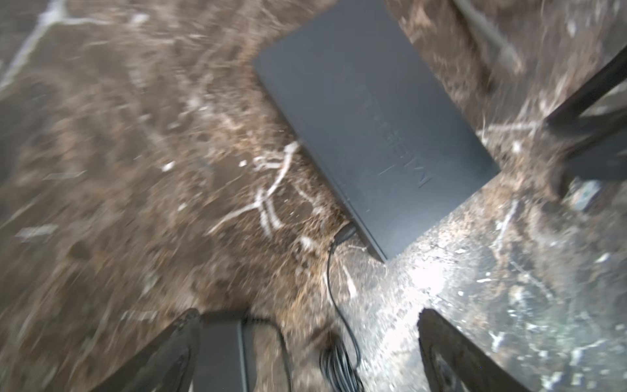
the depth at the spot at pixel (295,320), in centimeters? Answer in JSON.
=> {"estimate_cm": 16.2}
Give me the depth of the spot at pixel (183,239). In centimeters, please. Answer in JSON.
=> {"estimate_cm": 16.4}
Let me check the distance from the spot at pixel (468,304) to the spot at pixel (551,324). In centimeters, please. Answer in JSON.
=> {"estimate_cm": 6.6}
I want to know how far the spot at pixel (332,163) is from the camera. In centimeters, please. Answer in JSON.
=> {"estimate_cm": 14.9}
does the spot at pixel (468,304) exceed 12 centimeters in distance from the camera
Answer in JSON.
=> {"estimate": true}
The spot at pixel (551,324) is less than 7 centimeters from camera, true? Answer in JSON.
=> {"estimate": false}
